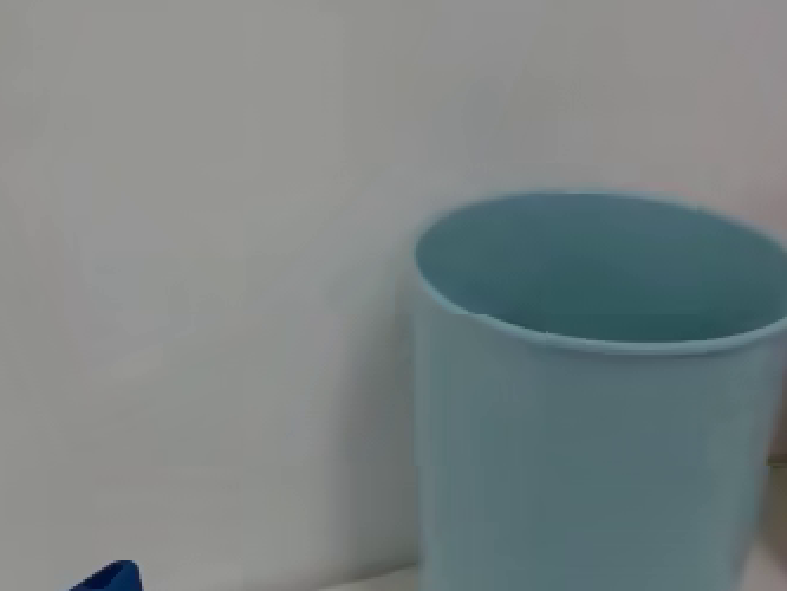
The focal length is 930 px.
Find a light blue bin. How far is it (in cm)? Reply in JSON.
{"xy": [601, 469], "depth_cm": 33.5}
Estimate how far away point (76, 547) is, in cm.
45.3
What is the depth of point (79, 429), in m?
0.428
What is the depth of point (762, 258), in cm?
40.8
